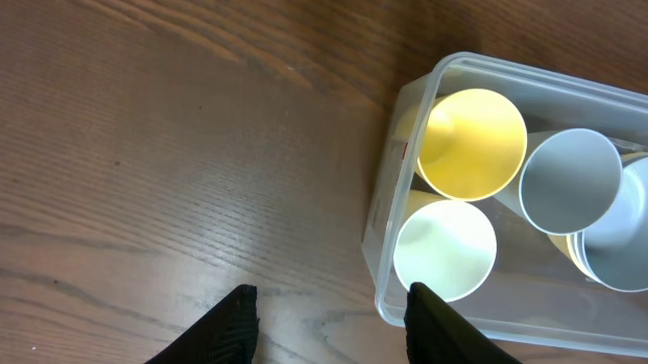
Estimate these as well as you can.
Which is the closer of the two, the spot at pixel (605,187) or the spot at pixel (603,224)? the spot at pixel (605,187)
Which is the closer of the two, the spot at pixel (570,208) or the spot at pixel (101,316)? the spot at pixel (570,208)
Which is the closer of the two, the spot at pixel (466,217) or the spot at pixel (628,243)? the spot at pixel (466,217)
